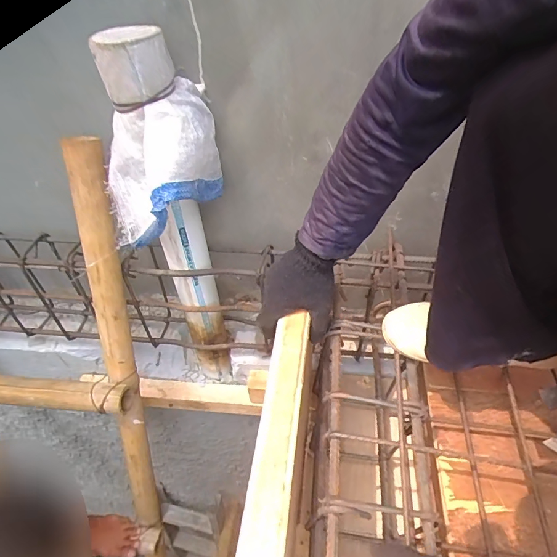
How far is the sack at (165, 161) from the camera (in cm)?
54.3
